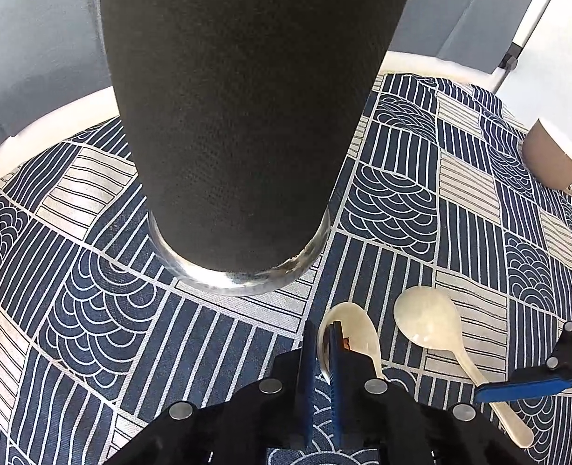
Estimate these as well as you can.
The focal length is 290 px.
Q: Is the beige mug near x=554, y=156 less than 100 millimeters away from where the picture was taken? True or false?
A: False.
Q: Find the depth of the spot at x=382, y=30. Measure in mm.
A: The spot at x=382, y=30 sits about 64 millimeters away.
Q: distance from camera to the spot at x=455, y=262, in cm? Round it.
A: Roughly 18 centimeters from the viewpoint.
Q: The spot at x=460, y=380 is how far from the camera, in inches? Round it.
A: I'd estimate 5 inches.
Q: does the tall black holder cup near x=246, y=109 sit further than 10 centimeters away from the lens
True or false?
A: False.
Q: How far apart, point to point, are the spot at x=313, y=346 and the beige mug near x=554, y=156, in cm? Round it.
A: Roughly 38 centimeters.
